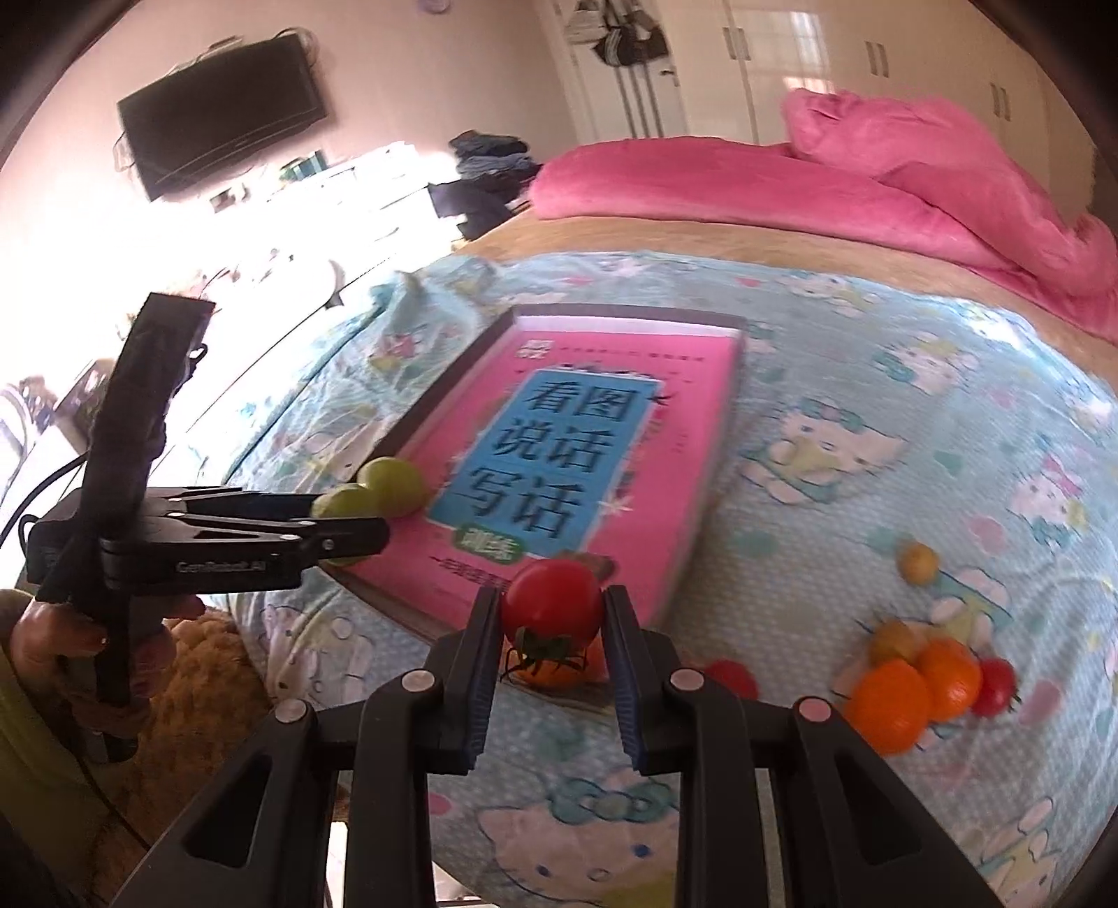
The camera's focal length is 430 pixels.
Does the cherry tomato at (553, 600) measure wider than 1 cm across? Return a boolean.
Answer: true
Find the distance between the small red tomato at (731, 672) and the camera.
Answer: roughly 16.3 cm
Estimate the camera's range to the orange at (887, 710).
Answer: roughly 11.9 cm
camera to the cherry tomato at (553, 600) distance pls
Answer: roughly 10.8 cm
